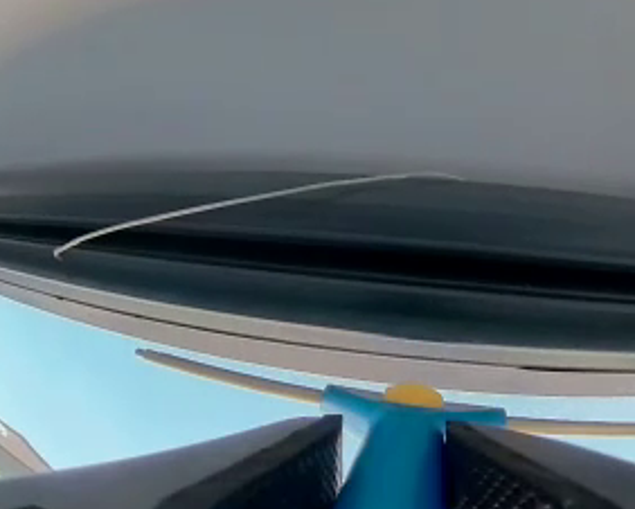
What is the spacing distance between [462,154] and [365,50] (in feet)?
0.278

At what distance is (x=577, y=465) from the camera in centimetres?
5.8

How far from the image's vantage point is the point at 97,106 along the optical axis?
10.12 inches

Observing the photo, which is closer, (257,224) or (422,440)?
(422,440)

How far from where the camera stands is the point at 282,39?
189 mm

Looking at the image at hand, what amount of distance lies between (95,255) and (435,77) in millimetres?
209

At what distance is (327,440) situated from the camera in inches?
3.87

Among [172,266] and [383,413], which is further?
[172,266]

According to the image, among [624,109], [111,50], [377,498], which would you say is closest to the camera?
[377,498]

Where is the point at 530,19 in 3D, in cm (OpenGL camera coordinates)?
(10.9, 13.1, -13.7)

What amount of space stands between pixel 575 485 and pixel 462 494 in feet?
0.145

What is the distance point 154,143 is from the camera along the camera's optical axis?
0.255 meters

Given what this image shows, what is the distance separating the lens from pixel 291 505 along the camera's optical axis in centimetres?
8.2

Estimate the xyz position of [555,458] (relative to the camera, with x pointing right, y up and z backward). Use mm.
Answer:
(57, -52, -63)

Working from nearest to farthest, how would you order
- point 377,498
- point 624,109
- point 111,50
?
point 377,498 → point 624,109 → point 111,50

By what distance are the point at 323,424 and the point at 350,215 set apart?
86mm

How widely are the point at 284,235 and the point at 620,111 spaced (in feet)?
0.668

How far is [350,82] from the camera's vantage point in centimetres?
18.9

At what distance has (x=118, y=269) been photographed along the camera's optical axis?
163 mm

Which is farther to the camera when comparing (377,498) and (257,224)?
(257,224)

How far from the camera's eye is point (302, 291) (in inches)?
5.23

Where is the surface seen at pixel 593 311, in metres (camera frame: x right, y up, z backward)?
(0.101, -0.022, -0.098)

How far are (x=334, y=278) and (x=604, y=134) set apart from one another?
0.182 meters
